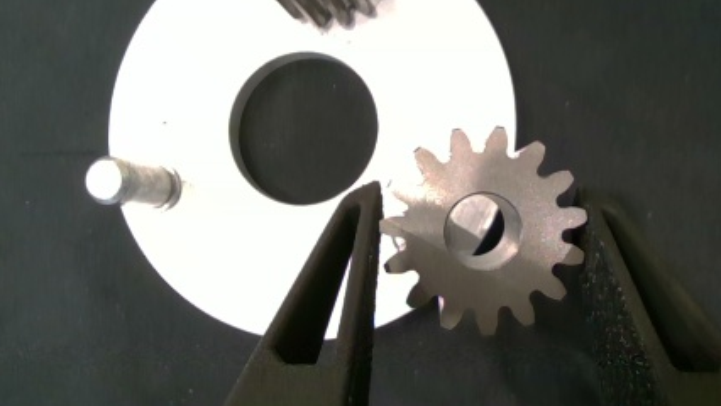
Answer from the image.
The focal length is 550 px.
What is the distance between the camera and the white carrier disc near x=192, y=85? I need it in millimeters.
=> Maybe 191 millimeters.
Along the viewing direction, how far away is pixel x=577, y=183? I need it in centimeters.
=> I'd say 16.8 centimeters.
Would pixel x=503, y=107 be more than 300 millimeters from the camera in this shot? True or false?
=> False.
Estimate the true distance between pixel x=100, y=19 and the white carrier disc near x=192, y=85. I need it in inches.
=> Best guess: 1.9 inches.
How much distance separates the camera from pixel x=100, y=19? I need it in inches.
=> 8.2 inches from the camera.
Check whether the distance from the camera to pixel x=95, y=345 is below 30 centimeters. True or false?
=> True.
